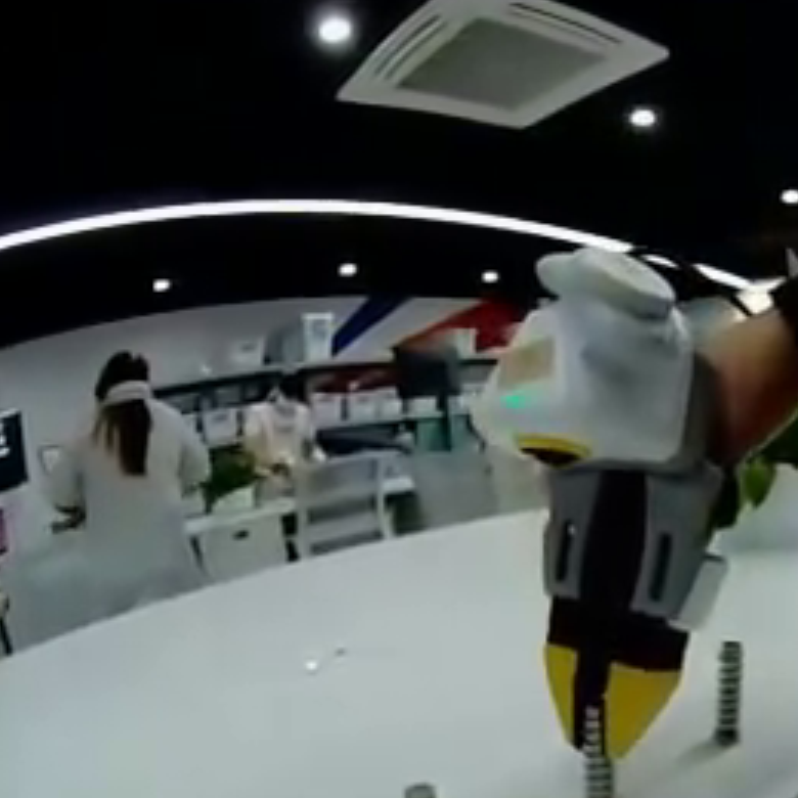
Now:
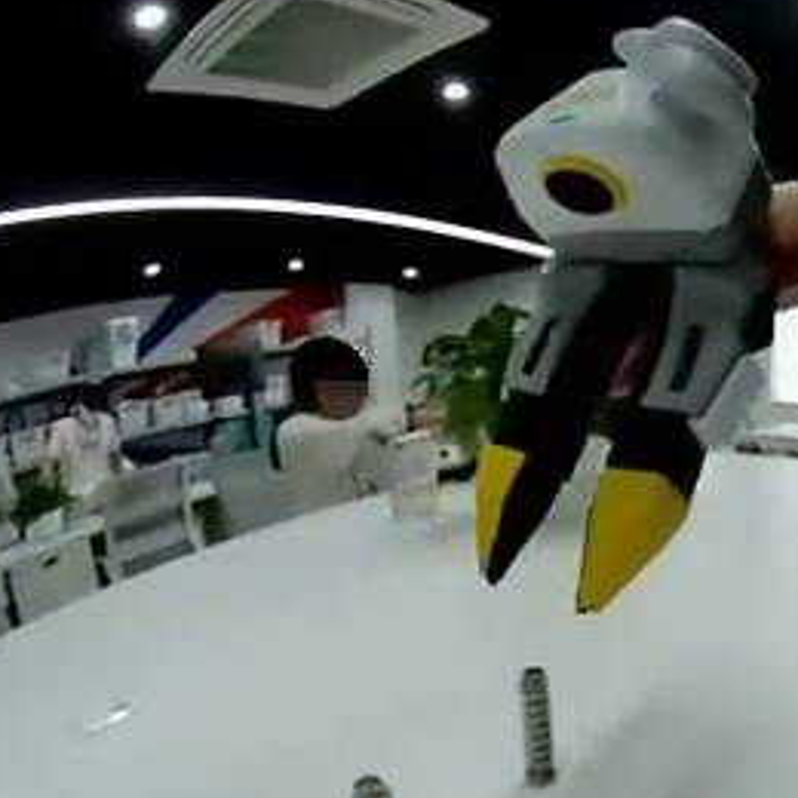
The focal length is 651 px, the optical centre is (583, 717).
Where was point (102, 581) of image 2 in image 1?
[292, 557]
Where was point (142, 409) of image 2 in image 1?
[336, 402]
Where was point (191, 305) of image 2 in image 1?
[386, 307]
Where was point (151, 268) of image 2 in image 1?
[347, 268]
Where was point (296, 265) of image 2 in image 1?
[490, 277]
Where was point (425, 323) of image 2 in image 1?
hidden
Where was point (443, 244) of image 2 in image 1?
hidden
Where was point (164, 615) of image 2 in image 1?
[374, 586]
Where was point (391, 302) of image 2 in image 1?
hidden
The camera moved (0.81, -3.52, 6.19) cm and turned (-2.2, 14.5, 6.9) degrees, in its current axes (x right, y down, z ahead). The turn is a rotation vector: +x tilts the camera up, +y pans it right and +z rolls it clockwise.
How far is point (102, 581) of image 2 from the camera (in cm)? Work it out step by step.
In image 1: (292, 557)
Lens distortion: too large to triangulate
Depth by eye ≈ 227.9 cm
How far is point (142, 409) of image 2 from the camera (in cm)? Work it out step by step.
In image 1: (336, 402)
Lens distortion: too large to triangulate
Depth by eye ≈ 395.5 cm
